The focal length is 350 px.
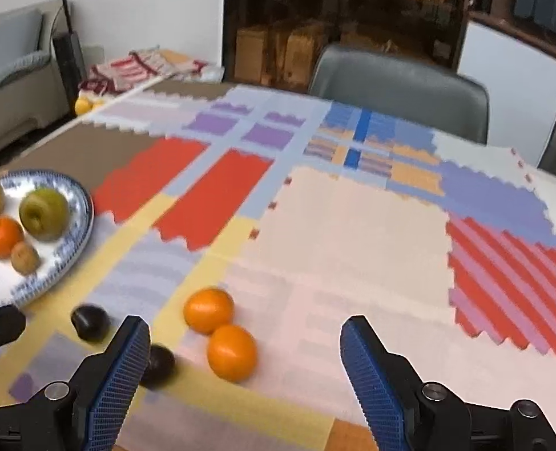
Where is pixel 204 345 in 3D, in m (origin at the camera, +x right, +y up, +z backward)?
(-0.048, -0.081, -0.223)

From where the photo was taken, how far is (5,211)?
290 mm

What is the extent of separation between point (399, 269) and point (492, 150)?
0.441m

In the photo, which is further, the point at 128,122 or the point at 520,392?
the point at 128,122

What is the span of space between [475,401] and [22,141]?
240.2cm

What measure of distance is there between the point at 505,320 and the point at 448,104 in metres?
0.480

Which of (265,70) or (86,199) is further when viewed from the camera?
(265,70)

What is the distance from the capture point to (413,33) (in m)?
1.110

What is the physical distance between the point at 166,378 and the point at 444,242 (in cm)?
29.3

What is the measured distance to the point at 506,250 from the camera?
0.341 m

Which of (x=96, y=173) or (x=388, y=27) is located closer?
(x=96, y=173)

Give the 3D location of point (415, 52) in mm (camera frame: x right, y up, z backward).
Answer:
(538, 653, -1156)

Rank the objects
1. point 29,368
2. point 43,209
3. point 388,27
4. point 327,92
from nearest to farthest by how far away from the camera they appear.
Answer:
point 29,368, point 43,209, point 327,92, point 388,27

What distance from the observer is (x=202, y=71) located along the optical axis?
4.122ft

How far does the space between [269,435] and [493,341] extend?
0.199 meters

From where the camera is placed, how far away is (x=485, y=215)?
0.390 metres

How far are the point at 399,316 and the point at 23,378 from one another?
282 millimetres

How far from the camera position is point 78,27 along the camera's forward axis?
159.0cm

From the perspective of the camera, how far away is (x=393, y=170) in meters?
0.441

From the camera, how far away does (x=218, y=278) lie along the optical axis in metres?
0.272

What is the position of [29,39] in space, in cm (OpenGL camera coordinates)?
(-145.5, 113.8, -149.9)

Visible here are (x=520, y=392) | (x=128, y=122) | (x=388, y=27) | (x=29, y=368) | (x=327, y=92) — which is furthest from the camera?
(x=388, y=27)

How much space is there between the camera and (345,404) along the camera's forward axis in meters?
0.201
